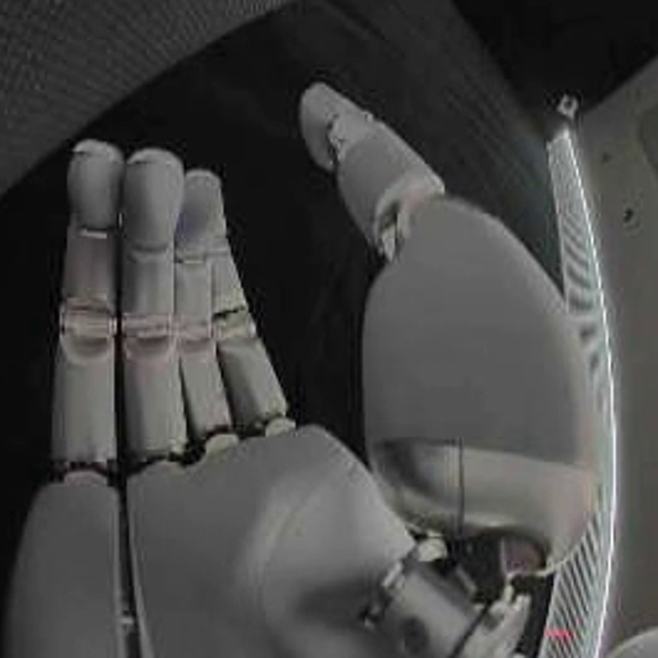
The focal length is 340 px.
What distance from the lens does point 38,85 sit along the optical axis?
136 mm

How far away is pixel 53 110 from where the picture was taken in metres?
0.165

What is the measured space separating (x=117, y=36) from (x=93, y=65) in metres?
0.027

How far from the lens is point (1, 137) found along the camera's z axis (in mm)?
132

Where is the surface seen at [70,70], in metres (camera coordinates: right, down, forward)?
(-0.180, -0.136, 0.155)

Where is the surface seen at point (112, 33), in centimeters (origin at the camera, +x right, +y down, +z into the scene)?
(-15.9, -16.7, 16.8)

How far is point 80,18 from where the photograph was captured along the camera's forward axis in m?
0.131

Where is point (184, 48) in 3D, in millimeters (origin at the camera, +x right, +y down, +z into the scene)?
(-150, -231, 272)

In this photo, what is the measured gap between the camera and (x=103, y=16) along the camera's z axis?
0.482 feet

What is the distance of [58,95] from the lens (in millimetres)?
160

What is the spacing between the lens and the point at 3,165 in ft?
0.489

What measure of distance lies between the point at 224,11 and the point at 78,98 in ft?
0.659

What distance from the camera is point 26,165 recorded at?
6.65 inches

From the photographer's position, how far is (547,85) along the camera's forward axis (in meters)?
2.474
